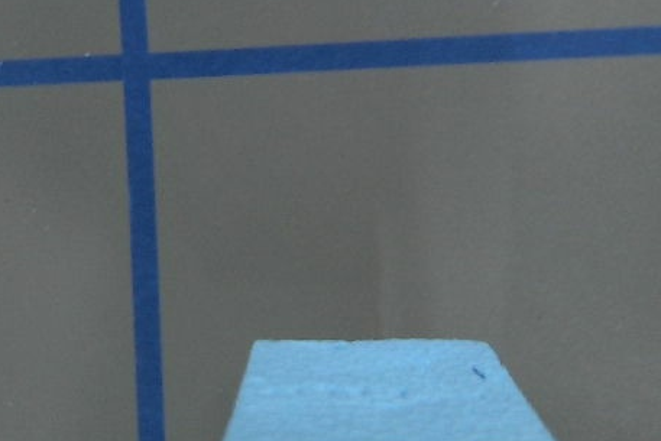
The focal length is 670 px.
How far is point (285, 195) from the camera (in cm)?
24.0
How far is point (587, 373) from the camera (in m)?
0.230
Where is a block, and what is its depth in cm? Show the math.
Location: (397, 407)
Opposite edges: (235, 409), (532, 409)
Span in pixels = 532 - 235 = 297 px
Actual span: about 5.6 cm
Depth = focal length * actual span / span in pixels = 670 * 5.6 / 297 = 12.6 cm
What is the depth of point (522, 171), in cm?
23.3
